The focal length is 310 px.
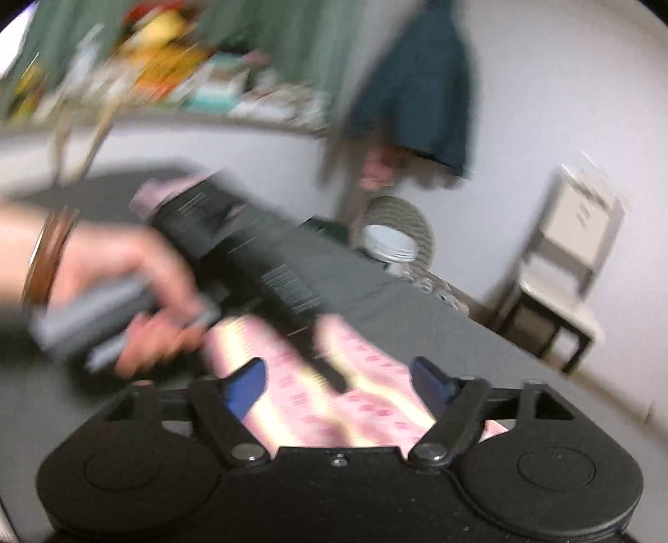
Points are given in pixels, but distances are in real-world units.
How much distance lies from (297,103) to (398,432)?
1.272 meters

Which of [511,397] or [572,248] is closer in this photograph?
[511,397]

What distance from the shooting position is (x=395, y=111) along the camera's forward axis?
105.2 cm

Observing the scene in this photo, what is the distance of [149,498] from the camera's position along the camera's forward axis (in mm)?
37

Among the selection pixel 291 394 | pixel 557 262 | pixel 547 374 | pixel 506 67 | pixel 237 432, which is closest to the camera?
pixel 237 432

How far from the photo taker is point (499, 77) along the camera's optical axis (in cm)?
107.2

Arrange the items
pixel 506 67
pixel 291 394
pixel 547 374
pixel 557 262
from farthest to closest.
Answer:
pixel 557 262 > pixel 506 67 > pixel 547 374 > pixel 291 394

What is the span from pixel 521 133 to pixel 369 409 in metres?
1.509

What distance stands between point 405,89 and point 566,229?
983 mm

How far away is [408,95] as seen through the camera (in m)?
1.028

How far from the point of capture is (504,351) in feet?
1.129

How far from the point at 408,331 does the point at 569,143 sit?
146.3cm

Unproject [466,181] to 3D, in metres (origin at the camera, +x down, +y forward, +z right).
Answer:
(-0.528, 1.381, 0.632)

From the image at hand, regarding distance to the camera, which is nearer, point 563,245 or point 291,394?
point 291,394

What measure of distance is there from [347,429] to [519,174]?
1501 mm

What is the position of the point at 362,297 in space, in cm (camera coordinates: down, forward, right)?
(1.0, 35.4, 2.7)

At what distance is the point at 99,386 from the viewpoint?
0.165 meters

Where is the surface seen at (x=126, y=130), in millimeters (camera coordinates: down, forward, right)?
(-407, 579, -546)

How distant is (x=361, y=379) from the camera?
9.79 inches

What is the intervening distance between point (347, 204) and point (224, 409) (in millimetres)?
1691

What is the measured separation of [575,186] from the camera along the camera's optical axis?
109.0cm

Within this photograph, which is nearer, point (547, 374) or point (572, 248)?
point (547, 374)

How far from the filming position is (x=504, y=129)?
1183 mm
